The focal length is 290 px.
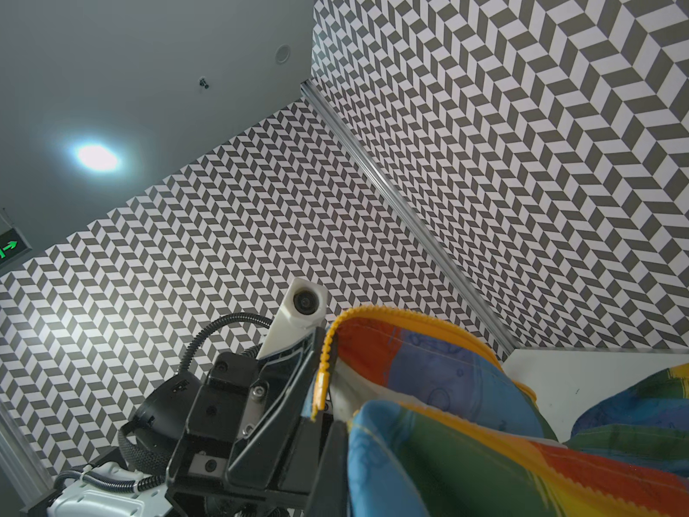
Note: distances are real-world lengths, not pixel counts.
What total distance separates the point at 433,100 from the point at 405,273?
0.41 metres

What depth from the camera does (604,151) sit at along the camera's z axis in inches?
16.01

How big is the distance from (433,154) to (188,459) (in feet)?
2.17

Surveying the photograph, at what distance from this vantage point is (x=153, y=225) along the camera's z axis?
2.317 feet

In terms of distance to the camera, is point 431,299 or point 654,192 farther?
point 431,299

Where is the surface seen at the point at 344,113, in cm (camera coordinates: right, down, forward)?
(0.3, -37.4, 81.1)

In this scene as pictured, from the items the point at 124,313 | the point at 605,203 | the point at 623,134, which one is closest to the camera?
the point at 623,134

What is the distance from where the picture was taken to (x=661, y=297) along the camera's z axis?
1.516 ft

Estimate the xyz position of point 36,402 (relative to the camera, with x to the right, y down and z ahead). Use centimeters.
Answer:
(-64.6, 28.3, 58.8)

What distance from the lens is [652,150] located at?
366 millimetres

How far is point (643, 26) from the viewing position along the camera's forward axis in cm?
31.4

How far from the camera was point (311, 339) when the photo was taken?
15.0 centimetres

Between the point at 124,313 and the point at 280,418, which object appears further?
the point at 124,313

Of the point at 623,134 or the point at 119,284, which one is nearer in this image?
the point at 623,134

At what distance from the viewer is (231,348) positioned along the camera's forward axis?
0.69m

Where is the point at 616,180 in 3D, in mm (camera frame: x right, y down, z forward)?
(391, -106, 416)

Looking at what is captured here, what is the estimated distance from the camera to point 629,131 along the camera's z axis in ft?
1.22

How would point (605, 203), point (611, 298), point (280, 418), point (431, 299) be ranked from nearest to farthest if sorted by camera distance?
point (280, 418) → point (605, 203) → point (611, 298) → point (431, 299)

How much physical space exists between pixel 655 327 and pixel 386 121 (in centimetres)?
64.5

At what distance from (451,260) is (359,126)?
43.4 cm

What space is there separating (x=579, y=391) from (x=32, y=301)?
1138mm

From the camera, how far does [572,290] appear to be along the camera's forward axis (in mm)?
586

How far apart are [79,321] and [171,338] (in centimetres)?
19.4
